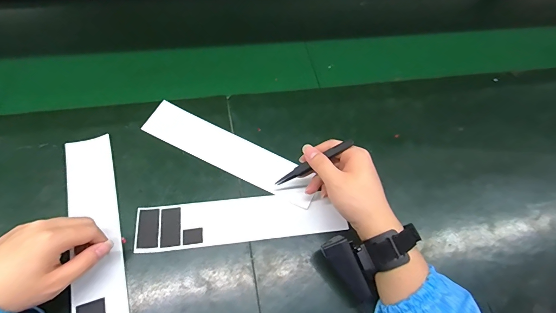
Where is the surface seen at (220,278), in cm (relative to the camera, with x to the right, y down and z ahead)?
(-6.7, 14.3, 35.9)

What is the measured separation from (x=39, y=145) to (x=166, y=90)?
7.81 inches

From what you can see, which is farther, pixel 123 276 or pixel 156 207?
pixel 156 207

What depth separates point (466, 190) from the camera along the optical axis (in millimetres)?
445

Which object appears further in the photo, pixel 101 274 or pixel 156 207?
pixel 156 207

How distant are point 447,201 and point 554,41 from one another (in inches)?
19.53

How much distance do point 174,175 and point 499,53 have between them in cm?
64.6

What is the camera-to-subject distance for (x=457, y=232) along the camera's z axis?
1.374 ft

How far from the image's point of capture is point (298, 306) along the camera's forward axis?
355mm

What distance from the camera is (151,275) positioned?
1.168ft

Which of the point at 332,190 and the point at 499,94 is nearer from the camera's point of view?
the point at 332,190

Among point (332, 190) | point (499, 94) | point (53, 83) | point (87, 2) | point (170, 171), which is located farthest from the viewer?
point (87, 2)

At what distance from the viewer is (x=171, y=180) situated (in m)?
0.419

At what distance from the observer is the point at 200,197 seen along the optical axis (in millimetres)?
408

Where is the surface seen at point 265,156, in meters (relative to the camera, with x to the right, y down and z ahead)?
(-0.019, 0.000, 0.448)

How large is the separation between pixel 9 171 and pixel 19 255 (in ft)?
0.610

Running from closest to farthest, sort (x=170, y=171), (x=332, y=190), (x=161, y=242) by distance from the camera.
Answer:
(x=332, y=190), (x=161, y=242), (x=170, y=171)

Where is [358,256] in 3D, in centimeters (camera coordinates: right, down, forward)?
(9.1, 11.3, 34.3)

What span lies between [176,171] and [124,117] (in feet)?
0.394

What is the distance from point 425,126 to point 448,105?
2.64 inches

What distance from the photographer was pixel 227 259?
1.218 ft

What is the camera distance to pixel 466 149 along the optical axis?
47.7cm

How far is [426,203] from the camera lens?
1.427 feet
